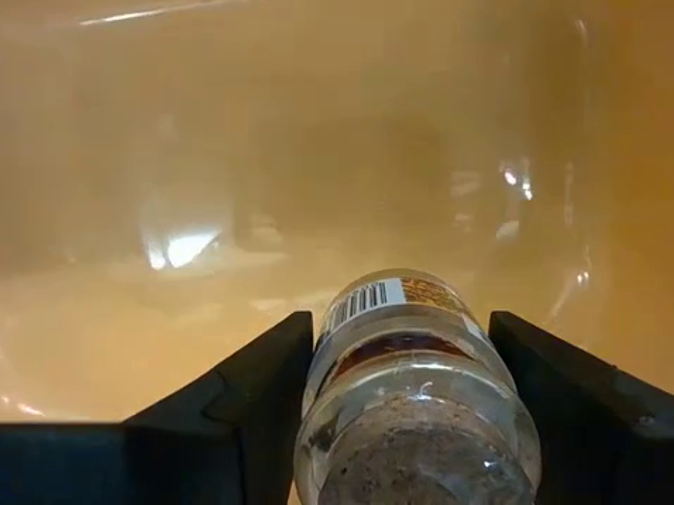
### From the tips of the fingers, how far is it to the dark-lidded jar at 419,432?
5 centimeters

